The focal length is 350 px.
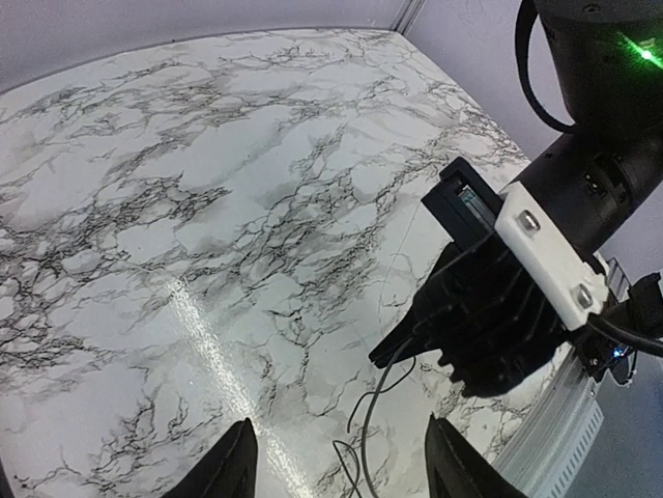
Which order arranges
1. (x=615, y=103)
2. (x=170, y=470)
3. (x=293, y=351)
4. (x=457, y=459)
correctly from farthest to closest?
(x=293, y=351)
(x=170, y=470)
(x=615, y=103)
(x=457, y=459)

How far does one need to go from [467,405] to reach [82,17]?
2.284 ft

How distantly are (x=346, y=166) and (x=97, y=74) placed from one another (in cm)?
38.0

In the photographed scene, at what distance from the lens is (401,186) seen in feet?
1.410

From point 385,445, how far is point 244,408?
0.410ft

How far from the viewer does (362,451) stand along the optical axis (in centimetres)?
26.5

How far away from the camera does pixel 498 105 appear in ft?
2.140

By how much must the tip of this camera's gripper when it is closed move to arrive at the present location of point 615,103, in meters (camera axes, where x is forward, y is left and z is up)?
(0.002, -0.104, 0.111)

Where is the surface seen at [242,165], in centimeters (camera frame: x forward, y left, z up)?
(36.7, 10.4, 9.9)

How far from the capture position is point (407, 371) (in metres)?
0.314

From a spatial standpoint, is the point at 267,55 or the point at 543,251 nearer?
the point at 543,251

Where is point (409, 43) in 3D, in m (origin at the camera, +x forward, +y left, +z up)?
(0.688, -0.164, 0.485)

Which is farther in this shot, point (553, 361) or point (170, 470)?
point (553, 361)

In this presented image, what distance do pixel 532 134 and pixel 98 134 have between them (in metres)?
0.749

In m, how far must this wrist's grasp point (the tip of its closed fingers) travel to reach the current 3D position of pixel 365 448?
0.207

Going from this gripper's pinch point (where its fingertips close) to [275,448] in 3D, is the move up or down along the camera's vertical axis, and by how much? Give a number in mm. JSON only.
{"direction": "down", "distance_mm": 99}

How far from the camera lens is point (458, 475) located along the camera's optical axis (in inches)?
2.53

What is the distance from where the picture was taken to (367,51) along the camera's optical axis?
596 millimetres

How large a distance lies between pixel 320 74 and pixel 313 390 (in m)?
0.457

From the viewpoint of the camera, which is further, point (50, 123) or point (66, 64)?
point (66, 64)

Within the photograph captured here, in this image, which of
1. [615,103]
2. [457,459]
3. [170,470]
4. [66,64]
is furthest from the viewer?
[66,64]

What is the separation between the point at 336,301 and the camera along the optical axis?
1.067ft

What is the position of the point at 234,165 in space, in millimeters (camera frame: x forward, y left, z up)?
(362, 113, 98)

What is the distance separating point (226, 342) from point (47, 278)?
0.591 feet

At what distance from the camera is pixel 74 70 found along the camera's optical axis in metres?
0.355

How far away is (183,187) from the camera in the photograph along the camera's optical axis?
329mm

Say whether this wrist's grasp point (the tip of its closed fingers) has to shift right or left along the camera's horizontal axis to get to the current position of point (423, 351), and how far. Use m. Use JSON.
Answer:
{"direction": "right", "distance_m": 0.041}
